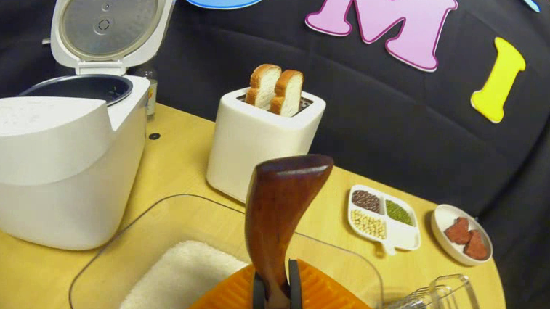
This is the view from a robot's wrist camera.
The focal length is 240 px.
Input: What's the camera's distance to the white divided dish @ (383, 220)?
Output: From the lens, the white divided dish @ (383, 220) is about 37.2 centimetres away.
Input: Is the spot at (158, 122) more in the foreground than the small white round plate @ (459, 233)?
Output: no
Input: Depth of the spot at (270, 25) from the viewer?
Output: Relative to the camera, the spot at (270, 25) sits at a depth of 51.9 centimetres.
